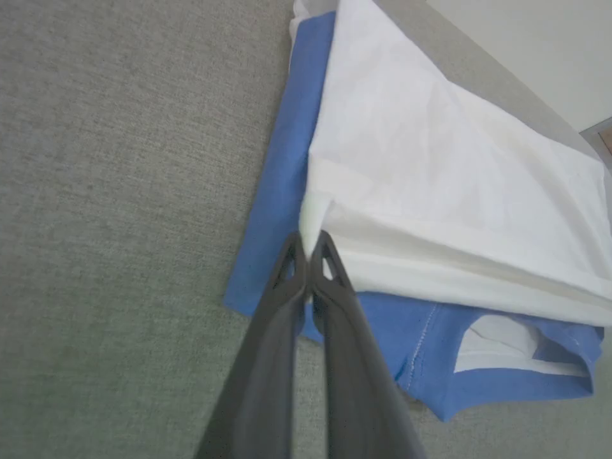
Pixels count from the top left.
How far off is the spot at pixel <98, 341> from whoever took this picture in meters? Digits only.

0.108

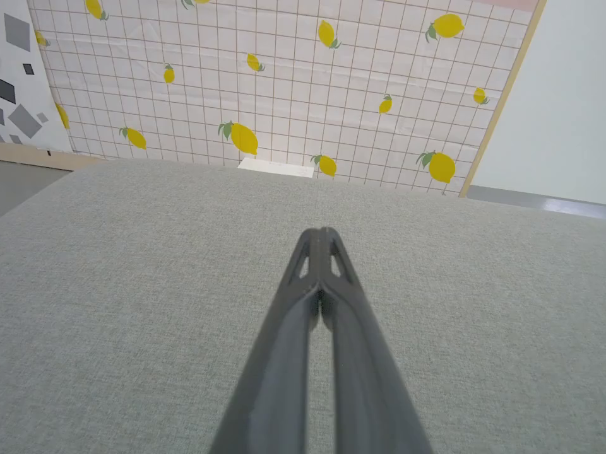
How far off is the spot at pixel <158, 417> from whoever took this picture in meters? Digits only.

0.177

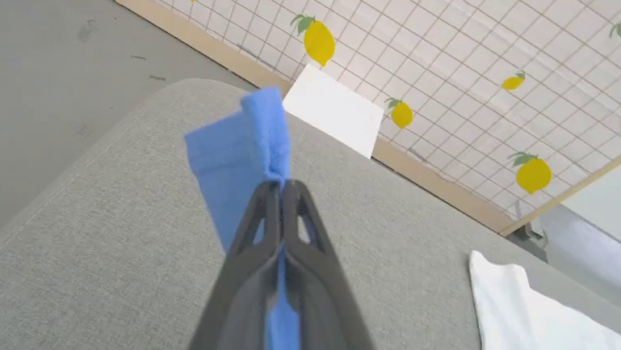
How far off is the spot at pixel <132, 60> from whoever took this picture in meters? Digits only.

0.932

